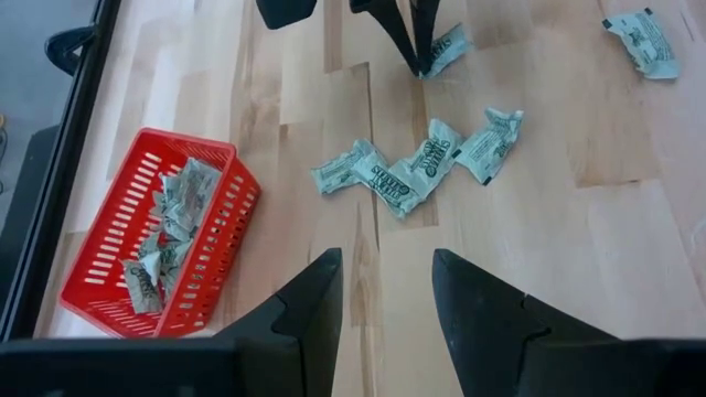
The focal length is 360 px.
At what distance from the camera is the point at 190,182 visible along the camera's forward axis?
11.24 inches

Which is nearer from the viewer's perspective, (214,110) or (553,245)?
(553,245)

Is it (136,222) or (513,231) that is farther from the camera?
(136,222)

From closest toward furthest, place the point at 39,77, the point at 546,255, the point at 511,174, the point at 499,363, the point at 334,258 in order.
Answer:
the point at 499,363 → the point at 334,258 → the point at 546,255 → the point at 511,174 → the point at 39,77

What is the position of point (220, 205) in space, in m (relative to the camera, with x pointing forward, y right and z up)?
(0.256, -0.098, -0.003)

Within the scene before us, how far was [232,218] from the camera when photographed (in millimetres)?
275

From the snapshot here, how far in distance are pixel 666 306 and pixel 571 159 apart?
0.10m

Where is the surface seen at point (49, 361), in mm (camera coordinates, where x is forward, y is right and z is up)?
(35, -30, -16)

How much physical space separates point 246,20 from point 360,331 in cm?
34.3

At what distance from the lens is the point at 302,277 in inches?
3.31

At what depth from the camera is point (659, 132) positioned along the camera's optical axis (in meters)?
0.21

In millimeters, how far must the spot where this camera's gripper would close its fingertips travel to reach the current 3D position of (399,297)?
137

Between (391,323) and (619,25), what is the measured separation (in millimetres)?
250

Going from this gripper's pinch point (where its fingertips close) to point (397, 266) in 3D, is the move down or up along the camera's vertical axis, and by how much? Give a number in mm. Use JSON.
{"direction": "down", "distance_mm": 25}

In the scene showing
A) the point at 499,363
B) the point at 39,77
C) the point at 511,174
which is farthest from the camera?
the point at 39,77

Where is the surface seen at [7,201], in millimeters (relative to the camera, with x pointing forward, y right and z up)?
(1860, -1834, 3)

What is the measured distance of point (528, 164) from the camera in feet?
0.77

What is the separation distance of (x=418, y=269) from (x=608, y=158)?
138 millimetres

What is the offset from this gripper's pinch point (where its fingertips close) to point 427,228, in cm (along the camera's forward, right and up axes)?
(13.7, 3.9, 0.0)

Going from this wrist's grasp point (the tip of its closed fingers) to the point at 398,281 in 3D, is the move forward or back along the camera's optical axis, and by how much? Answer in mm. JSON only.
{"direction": "forward", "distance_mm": 132}

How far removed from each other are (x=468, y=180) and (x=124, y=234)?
0.28 metres

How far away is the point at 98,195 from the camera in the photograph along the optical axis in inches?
15.00

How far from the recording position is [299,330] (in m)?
0.06

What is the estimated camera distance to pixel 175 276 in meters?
0.29

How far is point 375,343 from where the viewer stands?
0.769 ft

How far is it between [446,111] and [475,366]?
0.22 meters

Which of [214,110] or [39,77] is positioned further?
[39,77]
